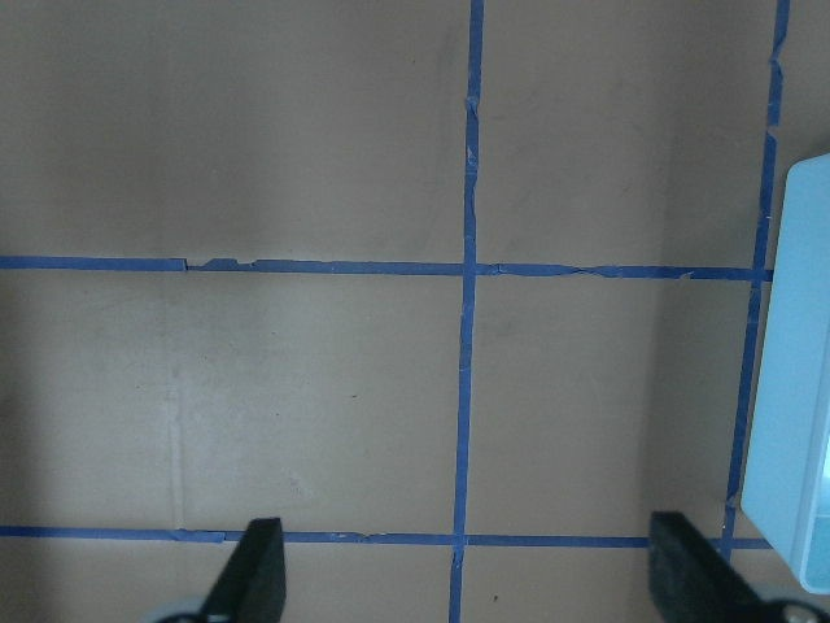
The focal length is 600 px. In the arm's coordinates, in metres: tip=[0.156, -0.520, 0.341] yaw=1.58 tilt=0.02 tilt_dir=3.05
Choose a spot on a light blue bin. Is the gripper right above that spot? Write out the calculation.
Light blue bin: pixel (785, 500)
Going straight down, the gripper lands at: (432, 342)
Offset right in the picture ≈ 0.263 m
Offset up in the picture ≈ -0.117 m
Picture right, in the arm's axes = (cos(yaw), sin(yaw)) = (cos(1.58), sin(1.58)) = (-0.009, 1.000)
Picture up, in the arm's axes = (-sin(yaw), cos(yaw)) = (-1.000, -0.009)
Move = offset right × picture right + offset up × picture up = 0.263 × (-0.009, 1.000) + (-0.117) × (-1.000, -0.009) = (0.115, 0.264) m
Target = tip + move = (0.156, -0.520) + (0.115, 0.264) = (0.271, -0.256) m
Distance to move = √(0.115² + 0.264²) = 0.288 m
Lined up (within 0.02 m)? 0.288 ≥ 0.02, so no
